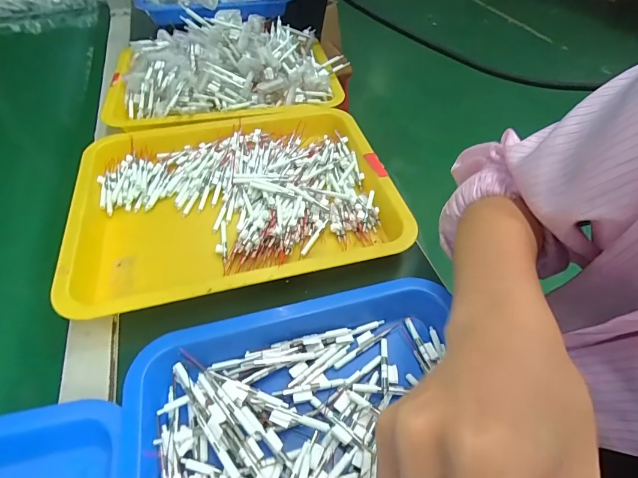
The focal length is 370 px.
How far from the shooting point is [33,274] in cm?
90.2

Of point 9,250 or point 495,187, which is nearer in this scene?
point 495,187

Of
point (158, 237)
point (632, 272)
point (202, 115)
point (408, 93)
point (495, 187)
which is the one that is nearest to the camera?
point (632, 272)

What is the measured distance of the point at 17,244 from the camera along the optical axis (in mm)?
888

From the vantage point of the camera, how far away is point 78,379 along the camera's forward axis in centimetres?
29.7

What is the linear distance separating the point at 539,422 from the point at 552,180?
175 millimetres

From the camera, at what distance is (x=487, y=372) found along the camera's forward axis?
143 millimetres

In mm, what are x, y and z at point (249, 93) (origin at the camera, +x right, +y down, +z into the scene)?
(-97, -204, 516)

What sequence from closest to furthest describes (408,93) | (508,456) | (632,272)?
(508,456), (632,272), (408,93)

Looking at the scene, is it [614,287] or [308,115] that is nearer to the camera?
[614,287]

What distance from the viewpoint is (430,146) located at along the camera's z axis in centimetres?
163.0

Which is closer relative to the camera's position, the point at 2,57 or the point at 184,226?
the point at 184,226

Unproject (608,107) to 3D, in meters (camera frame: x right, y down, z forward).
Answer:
(0.176, -0.080, 0.224)

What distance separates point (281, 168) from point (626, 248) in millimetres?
319

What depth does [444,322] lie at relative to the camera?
12.12 inches

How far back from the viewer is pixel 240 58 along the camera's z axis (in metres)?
0.526

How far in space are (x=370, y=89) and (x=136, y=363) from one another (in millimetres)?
1594

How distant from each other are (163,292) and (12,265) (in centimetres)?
81.1

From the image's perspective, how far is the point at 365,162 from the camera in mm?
437

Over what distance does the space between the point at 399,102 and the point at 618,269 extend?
1.547m

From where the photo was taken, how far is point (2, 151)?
89.1cm

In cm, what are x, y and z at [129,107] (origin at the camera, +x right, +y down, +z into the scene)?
(-26.9, -18.7, 52.5)

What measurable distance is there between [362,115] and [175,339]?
1.529 m
